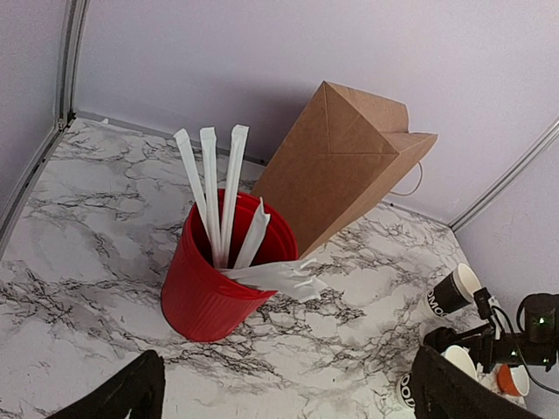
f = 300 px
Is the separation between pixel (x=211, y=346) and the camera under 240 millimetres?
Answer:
no
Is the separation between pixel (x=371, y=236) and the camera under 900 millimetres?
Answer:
yes
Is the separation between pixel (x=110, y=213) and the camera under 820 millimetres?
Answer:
yes
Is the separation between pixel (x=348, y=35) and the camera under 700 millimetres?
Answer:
yes
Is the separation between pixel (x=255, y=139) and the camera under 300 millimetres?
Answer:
no
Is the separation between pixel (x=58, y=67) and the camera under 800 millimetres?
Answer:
yes
